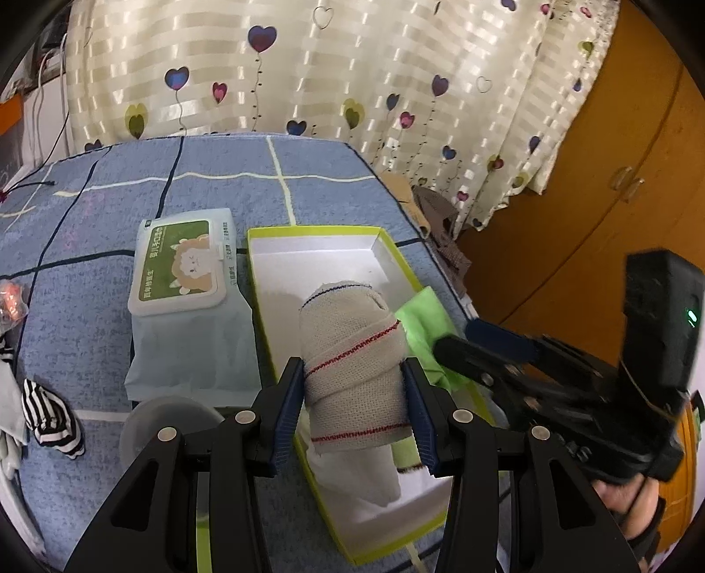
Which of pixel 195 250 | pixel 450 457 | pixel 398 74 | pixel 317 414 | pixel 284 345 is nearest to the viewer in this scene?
pixel 450 457

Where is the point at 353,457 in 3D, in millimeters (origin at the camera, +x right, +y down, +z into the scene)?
(2, 83, 122)

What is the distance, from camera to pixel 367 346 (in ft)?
0.343

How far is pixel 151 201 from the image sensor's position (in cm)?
25.9

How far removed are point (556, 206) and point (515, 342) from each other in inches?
32.19

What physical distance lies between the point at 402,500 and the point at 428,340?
0.424 ft

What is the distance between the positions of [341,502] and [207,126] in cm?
61.4

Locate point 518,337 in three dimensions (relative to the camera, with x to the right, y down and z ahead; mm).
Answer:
(117, 29, 160)

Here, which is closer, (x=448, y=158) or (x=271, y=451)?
(x=271, y=451)

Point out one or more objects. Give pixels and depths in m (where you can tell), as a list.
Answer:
- pale blue bag [194,353]: 0.134 m
- striped black-and-white sock [49,410]

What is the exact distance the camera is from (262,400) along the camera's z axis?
0.086 meters

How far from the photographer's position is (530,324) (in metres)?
0.812

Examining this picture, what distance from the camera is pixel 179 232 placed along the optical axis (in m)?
0.166

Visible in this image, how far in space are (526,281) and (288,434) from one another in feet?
3.210

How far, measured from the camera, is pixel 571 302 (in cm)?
66.1

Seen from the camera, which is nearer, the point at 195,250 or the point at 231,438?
the point at 231,438

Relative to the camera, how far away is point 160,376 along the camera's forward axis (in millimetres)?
125

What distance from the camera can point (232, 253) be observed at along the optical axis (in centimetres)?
17.8
